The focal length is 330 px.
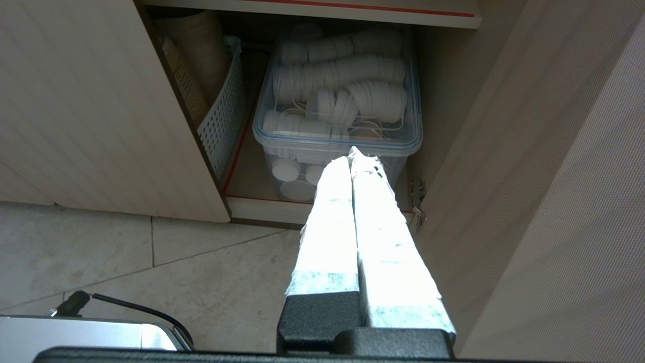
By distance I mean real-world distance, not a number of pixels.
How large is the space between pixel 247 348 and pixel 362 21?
77.9 centimetres

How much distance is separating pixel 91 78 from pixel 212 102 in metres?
0.292

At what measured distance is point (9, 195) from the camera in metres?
0.743

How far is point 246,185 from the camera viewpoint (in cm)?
78.7

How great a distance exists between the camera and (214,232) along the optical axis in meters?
0.794

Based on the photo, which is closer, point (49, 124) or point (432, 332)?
point (432, 332)

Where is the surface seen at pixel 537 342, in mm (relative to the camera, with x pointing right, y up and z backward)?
(200, -149, -306)

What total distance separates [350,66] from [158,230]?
59.3 cm

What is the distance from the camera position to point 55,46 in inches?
15.20

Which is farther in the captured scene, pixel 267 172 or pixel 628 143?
pixel 267 172

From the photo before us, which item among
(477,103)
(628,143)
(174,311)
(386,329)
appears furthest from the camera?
(174,311)

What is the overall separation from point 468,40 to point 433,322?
49.6cm

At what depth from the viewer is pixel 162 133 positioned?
506mm

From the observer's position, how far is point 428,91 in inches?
25.16

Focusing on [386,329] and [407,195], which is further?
[407,195]

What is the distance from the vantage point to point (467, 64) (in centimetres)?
46.1

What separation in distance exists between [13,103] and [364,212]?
0.618 m

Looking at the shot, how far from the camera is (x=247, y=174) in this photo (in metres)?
0.805

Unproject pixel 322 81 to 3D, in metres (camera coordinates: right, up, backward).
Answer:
(-0.007, 0.214, -0.678)

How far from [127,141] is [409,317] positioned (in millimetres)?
585

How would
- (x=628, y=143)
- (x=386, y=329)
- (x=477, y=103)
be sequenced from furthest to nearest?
(x=477, y=103) → (x=628, y=143) → (x=386, y=329)

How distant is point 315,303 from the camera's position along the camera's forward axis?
0.237ft

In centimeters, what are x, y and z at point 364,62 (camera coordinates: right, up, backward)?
(8.3, 26.2, -69.5)
